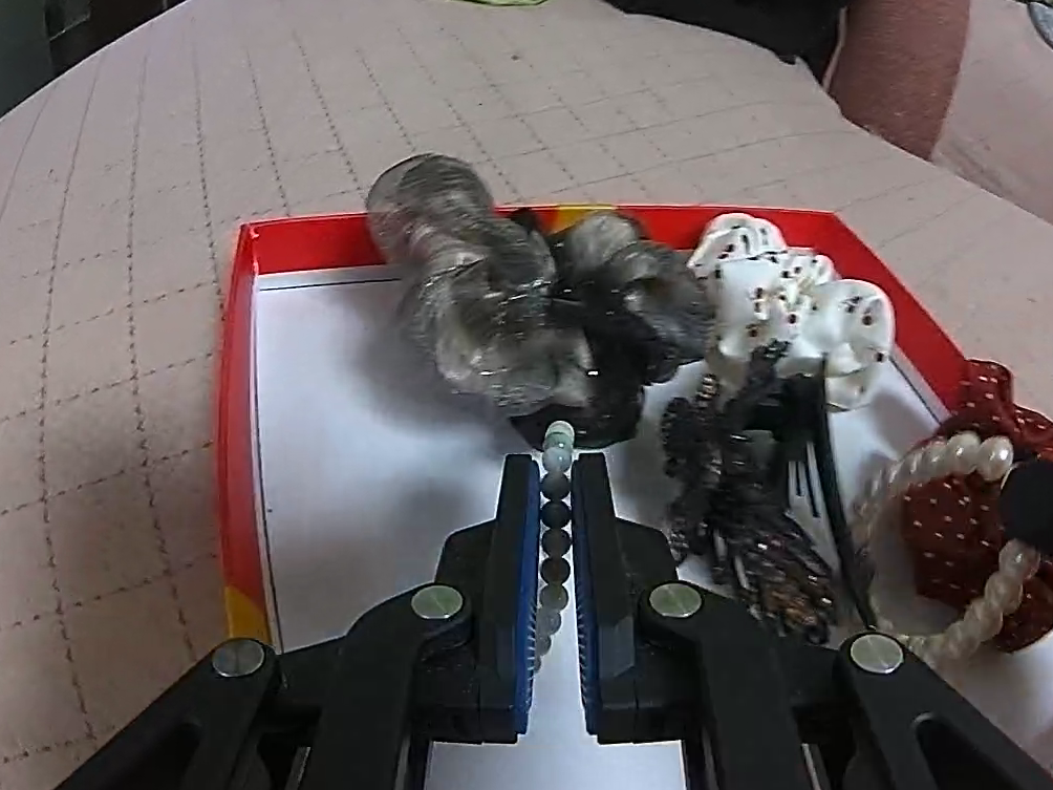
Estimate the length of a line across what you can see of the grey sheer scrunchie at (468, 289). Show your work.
Actual span: about 9.6 cm
Edges: (370, 190), (658, 383)
Span in pixels = sqrt((658 - 370)^2 + (383 - 190)^2) = 347 px
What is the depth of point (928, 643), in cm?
15.3
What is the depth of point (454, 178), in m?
0.177
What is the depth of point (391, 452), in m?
0.176
